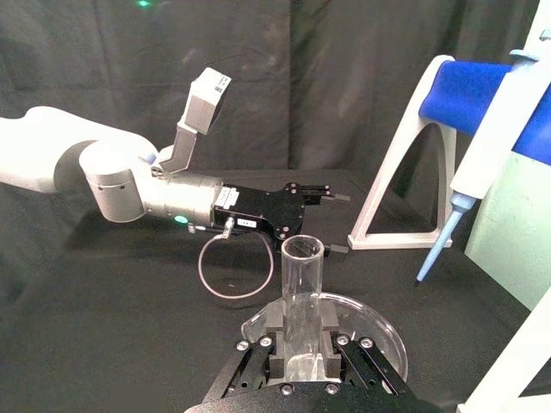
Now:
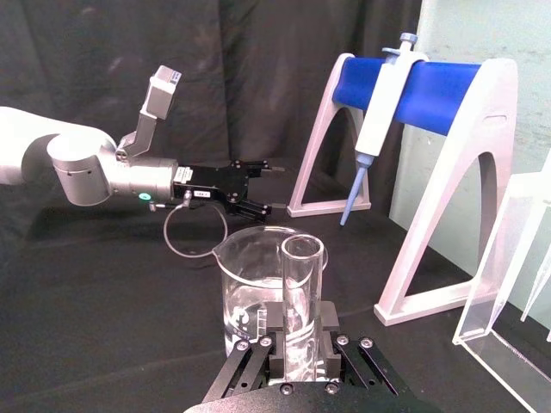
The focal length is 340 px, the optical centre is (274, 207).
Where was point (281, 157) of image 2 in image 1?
[346, 169]
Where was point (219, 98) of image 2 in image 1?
[282, 101]
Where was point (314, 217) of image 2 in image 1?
[380, 252]
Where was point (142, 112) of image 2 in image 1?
[180, 124]
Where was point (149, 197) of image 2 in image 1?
[186, 220]
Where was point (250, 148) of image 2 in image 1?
[312, 157]
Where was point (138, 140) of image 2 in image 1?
[175, 156]
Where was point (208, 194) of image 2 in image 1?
[254, 224]
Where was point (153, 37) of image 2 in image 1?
[218, 32]
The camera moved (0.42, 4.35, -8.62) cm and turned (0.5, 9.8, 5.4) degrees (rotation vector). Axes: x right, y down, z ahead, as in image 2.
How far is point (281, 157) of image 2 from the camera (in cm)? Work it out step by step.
Same point in image 1: (346, 169)
Lens distortion: small
With the camera's turn undone = (346, 169) rotated by (-0.5, -9.8, -5.4) degrees = (283, 169)
Parallax in y = 169 - 157 = 12 px
Pixels from centre = 169 - 207 = -38 px
Depth = (focal length · move down - pixels from centre · move ahead) / parallax = (340 · 4.35 - (-38) · (-8.62)) / 12 = (1479 - 327.56) / 12 = 1151.44 / 12 = 96.0 cm
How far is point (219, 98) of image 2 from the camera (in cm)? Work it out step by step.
Same point in image 1: (282, 101)
Lens distortion: small
With the camera's turn undone = (282, 101) rotated by (-0.5, -9.8, -5.4) degrees = (214, 105)
Parallax in y = 105 - 98 = 7 px, too small to triangulate
Estimated depth ≈ 82.9 cm
